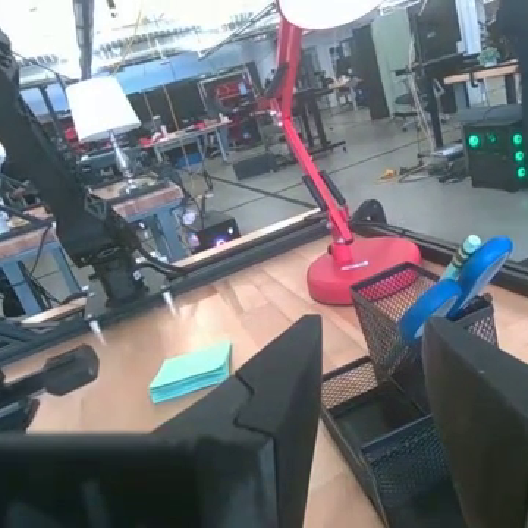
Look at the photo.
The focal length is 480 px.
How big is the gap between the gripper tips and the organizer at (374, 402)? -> About 11.2in from the organizer at (374, 402).
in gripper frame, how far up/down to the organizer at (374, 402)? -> Shift 7.1in down.
